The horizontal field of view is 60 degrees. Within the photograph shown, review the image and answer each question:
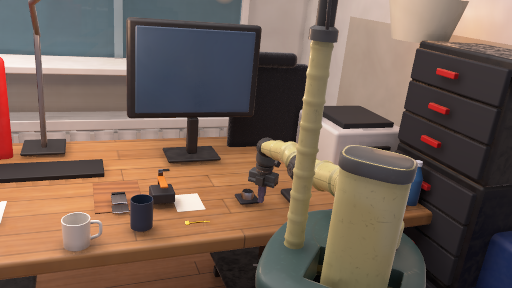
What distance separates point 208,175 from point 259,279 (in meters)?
1.137

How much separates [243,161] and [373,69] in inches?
51.05

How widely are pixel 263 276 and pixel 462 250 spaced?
3.894ft

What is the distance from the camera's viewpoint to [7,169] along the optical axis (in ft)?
6.043

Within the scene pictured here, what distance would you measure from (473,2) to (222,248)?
175.1 cm

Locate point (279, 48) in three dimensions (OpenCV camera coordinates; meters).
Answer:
(0.206, -0.837, 3.876)

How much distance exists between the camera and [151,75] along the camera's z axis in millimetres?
1974

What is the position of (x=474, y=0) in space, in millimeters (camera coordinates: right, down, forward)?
(1094, -719, 2214)

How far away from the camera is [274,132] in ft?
8.084

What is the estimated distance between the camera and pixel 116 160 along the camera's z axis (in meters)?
2.090

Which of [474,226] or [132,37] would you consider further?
[132,37]

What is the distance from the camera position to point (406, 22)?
2.015 m

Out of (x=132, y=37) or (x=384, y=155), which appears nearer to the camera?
(x=384, y=155)

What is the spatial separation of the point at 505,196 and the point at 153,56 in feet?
5.116

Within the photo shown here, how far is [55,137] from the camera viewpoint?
3.142 metres

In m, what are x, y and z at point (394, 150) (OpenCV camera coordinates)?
(0.709, 0.033, 2.265)

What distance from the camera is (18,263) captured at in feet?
4.327

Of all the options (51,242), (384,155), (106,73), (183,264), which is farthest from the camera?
(106,73)

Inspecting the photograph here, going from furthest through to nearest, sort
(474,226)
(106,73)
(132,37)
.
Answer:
(106,73)
(132,37)
(474,226)

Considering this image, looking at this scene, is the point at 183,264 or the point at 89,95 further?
the point at 89,95

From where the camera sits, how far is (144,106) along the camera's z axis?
6.599ft

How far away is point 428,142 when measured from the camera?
185.0 cm

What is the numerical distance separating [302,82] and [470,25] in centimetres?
89.2
